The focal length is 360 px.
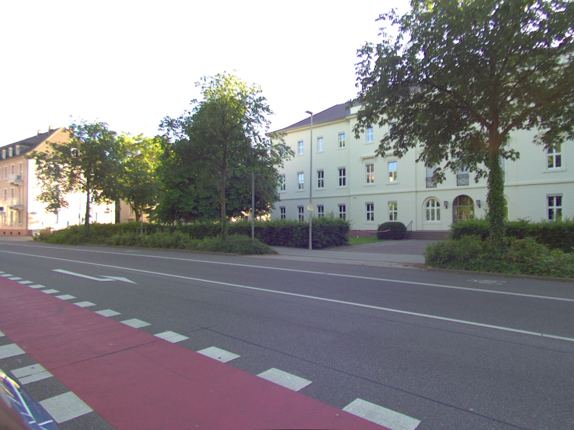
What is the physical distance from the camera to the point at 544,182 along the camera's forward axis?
26739mm

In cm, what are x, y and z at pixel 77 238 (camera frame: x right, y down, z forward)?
(-1710, 189, 2999)

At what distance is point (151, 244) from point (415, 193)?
23.8 metres

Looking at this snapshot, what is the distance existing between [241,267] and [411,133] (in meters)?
7.84

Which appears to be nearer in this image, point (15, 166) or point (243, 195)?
point (243, 195)

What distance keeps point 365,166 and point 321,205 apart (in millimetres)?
7184

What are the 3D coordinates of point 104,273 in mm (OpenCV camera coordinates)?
(-5486, 1714, 11012)

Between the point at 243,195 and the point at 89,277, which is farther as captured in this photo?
the point at 243,195

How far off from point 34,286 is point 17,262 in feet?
24.8

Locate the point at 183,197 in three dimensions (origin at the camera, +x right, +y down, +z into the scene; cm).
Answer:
(-944, -154, 3332)

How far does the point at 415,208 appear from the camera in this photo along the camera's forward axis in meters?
33.9

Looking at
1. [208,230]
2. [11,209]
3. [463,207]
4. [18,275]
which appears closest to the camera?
[18,275]

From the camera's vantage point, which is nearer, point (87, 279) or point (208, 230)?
point (87, 279)

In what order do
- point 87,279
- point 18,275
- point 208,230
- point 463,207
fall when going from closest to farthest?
point 87,279, point 18,275, point 208,230, point 463,207

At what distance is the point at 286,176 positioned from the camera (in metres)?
45.7

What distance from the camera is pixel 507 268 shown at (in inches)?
421

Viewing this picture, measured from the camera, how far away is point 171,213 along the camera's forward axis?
34.4m

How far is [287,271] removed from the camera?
461 inches

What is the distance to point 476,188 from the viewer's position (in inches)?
1192

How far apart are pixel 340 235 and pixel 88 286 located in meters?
17.6

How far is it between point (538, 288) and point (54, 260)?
17.3 meters

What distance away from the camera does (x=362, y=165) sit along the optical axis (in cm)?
3793

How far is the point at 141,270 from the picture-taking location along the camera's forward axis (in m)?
11.9
